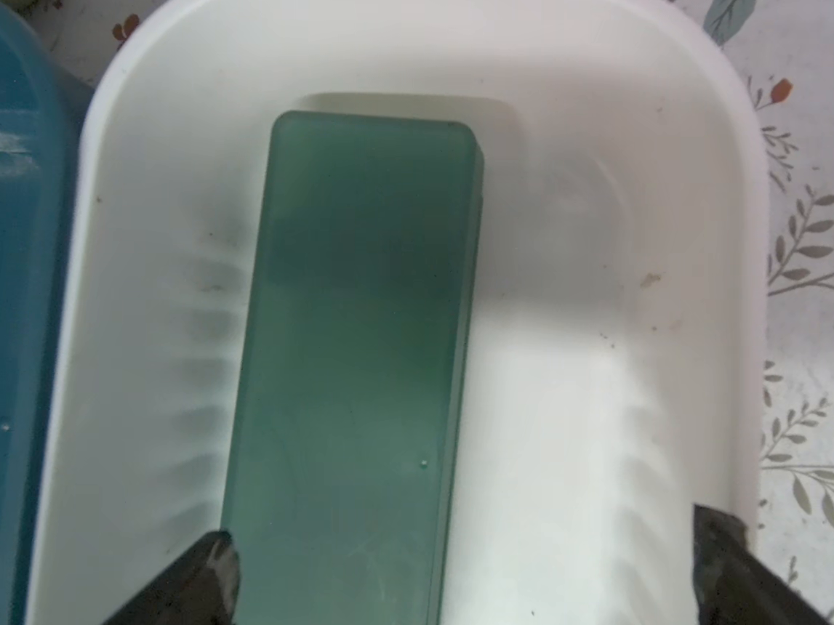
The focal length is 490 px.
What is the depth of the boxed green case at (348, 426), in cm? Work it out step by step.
True size ≈ 7.0 cm
Edges: (235, 415), (457, 437)
Size in the image = √((457 - 235)² + (437 - 415)²) = 223 px
Depth = focal length · true size / size in the image = 490 · 7.0 / 223 = 15.4 cm
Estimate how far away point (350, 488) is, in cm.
15.0
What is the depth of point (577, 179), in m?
0.173
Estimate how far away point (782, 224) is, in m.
0.168
